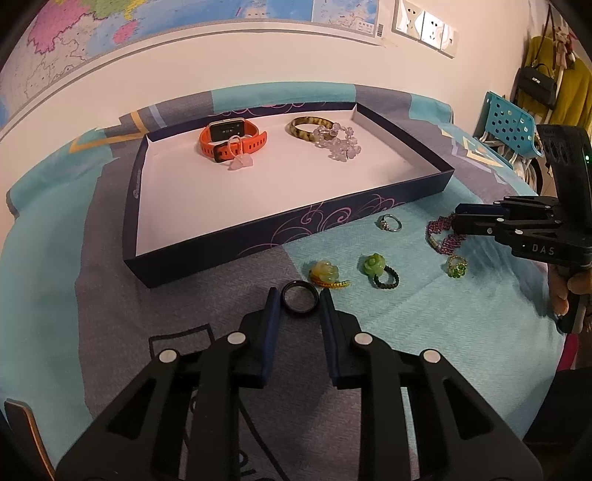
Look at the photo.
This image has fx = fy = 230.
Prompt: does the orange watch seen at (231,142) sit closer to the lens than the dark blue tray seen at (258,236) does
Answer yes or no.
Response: no

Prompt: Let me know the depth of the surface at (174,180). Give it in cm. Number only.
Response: 18.9

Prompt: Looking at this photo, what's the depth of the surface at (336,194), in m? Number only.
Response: 0.192

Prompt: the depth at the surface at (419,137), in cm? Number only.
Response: 30.9

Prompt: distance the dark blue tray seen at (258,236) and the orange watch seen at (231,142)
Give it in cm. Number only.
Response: 11.8

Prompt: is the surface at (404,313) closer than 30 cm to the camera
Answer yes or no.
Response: yes

